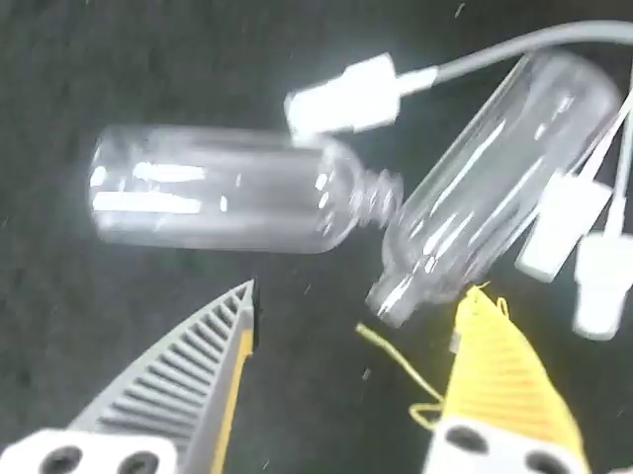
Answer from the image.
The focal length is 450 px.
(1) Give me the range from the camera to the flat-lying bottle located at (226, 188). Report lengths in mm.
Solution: Depth: 171 mm.
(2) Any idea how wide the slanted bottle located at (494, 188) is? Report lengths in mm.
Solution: 49 mm, roughly.
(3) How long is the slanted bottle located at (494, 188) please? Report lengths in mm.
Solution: 141 mm or so.
